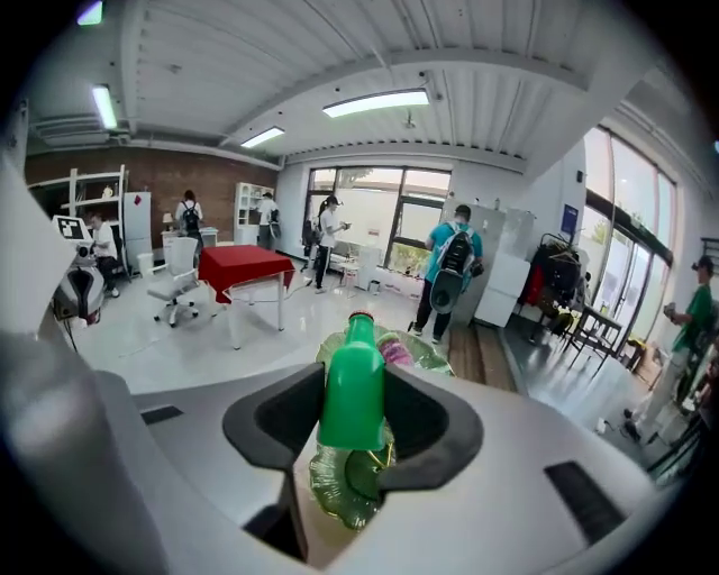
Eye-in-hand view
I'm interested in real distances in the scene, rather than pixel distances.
As the crow flies, the point at (x=465, y=179) to the point at (x=407, y=302) is 7.8 feet.
As the crow flies, the point at (x=488, y=368) to the point at (x=472, y=371) is 0.5 feet.
As the crow flies, the point at (x=249, y=188) to the point at (x=316, y=211) is 6.0 feet.
Of the point at (x=465, y=179) and the point at (x=488, y=368), the camera is closer to the point at (x=488, y=368).
Of the two, the point at (x=472, y=371) and the point at (x=316, y=211), the one nearest the camera is the point at (x=472, y=371).
